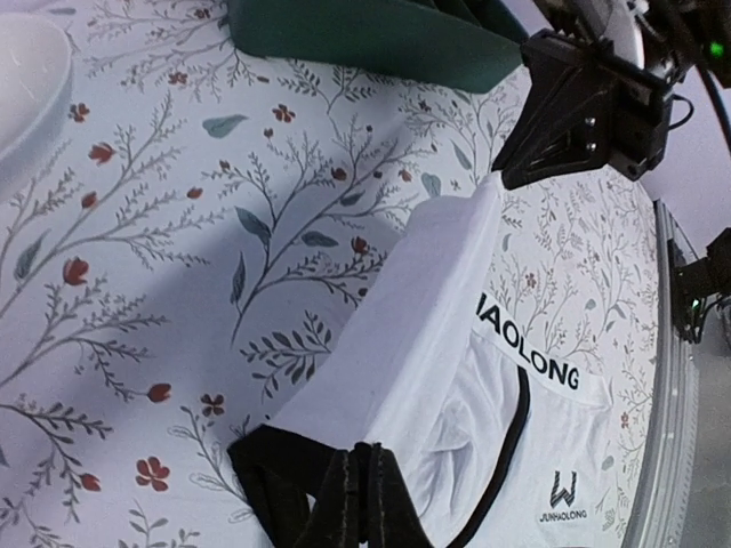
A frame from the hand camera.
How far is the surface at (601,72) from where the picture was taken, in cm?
Estimated at 16.7 cm.
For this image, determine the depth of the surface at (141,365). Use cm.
Close to 16.0 cm.
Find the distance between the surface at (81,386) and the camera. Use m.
It's 0.142 m away.
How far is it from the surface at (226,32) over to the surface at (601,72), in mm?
273 mm or so.
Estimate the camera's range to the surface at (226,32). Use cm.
It's roughly 26.4 cm from the lens.
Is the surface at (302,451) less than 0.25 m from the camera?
yes
